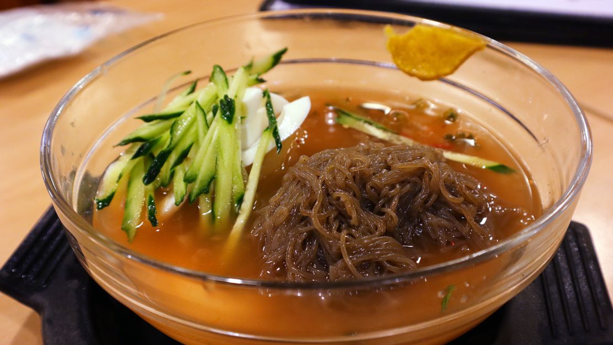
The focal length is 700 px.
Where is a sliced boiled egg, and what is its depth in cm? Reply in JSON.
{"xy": [261, 120], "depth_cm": 28.5}
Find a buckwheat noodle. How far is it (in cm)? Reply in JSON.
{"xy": [369, 213], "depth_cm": 23.1}
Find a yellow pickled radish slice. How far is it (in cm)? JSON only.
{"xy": [430, 50], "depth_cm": 29.7}
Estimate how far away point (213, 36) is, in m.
0.33
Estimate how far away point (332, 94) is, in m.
0.33
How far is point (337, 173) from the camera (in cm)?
23.4
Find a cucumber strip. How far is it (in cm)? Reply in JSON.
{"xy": [408, 142], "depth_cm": 28.6}
